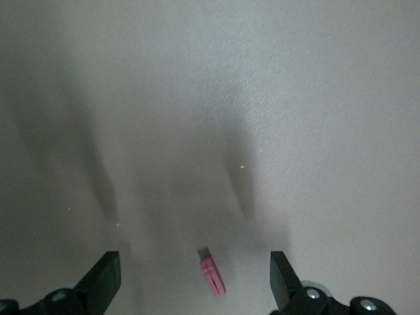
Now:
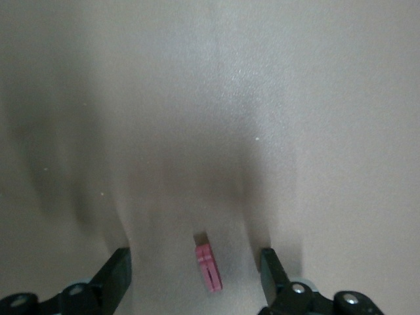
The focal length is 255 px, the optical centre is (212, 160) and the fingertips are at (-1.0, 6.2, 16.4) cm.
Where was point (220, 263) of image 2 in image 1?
[223, 270]
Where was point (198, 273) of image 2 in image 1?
[204, 281]
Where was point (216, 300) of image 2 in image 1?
[222, 302]
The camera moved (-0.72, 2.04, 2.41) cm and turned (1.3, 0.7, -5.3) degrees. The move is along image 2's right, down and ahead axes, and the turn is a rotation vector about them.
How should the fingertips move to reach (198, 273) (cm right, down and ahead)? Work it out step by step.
In image 1: (204, 281)
Lens distortion: small
Without the rotation = (204, 281) rotated by (-1.3, -0.7, 5.3) degrees = (189, 287)
Disparity in y = 287 - 273 = 14 px
Pixels from centre = 287 - 160 = 127 px
Depth = (focal length × move down - pixels from centre × move ahead) / disparity = (255 × 2.04 - 127 × 2.41) / 14 = (520.2 - 306.07) / 14 = 214.13 / 14 = 15.3 cm
Right of the camera = (x - centre x) × depth / focal length = (198 - 212) × 15.3 / 255 = -0.8 cm
Down from the camera = (y - centre y) × depth / focal length = (273 - 160) × 15.3 / 255 = 6.8 cm
From the fingertips = (right, down, depth) - fingertips = (-0.8, 6.8, 15.3) - (-1.0, 6.2, 16.4) = (0.2, 0.6, -1.1) cm
Would the fingertips close on that exact spot? yes
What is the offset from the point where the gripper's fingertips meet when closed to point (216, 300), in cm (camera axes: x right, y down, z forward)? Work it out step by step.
In image 1: (222, 302)
Lens distortion: small
Without the rotation = (222, 302) rotated by (-1.3, -0.7, 5.3) degrees = (205, 310)
Disparity in x = 205 - 216 = -11 px
Pixels from centre = 205 - 212 = -7 px
Depth = (focal length × move right - pixels from centre × move ahead) / disparity = (255 × (-0.72) - (-7) × 2.41) / (-11) = (-183.6 - (-16.87)) / (-11) = -166.73 / (-11) = 15.2 cm
Right of the camera = (x - centre x) × depth / focal length = (216 - 212) × 15.2 / 255 = 0.2 cm
Down from the camera = (y - centre y) × depth / focal length = (300 - 160) × 15.2 / 255 = 8.3 cm
From the fingertips = (right, down, depth) - fingertips = (0.2, 8.3, 15.2) - (-1.0, 6.2, 16.4) = (1.2, 2.1, -1.2) cm
Would the fingertips close on that exact spot? no
